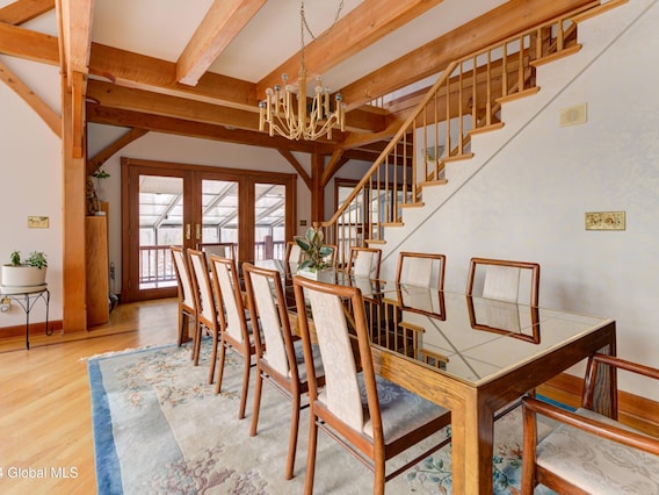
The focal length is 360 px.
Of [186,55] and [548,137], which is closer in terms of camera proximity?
[548,137]

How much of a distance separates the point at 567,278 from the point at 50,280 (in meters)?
4.68

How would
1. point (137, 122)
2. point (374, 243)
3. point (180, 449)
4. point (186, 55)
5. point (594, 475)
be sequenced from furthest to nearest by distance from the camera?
point (137, 122) > point (374, 243) > point (186, 55) > point (180, 449) > point (594, 475)

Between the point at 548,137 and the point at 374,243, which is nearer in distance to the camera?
the point at 548,137

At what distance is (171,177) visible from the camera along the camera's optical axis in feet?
18.8

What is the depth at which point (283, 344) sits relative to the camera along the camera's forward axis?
1704 millimetres

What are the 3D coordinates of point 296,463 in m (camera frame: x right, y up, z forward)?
(-0.16, -1.04, 1.73)

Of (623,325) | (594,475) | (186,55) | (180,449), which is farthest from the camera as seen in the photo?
(186,55)

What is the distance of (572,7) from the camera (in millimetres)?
2470

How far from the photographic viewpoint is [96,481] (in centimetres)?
160

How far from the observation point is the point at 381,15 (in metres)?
2.42

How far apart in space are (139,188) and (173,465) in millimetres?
4724

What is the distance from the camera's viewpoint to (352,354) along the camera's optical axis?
4.06ft

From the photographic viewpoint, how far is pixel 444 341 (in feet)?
4.85

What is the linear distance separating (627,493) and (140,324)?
172 inches

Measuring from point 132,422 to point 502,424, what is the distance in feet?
6.90

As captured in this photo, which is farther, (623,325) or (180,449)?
(623,325)

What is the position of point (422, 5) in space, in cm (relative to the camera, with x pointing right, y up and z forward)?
(57, 147, 218)

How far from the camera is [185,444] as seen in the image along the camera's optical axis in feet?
6.13

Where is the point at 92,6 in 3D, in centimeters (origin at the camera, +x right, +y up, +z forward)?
(-137, 139, 209)

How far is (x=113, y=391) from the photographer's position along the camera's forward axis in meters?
2.46

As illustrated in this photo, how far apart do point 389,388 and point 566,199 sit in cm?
184

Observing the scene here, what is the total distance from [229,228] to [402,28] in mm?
4344
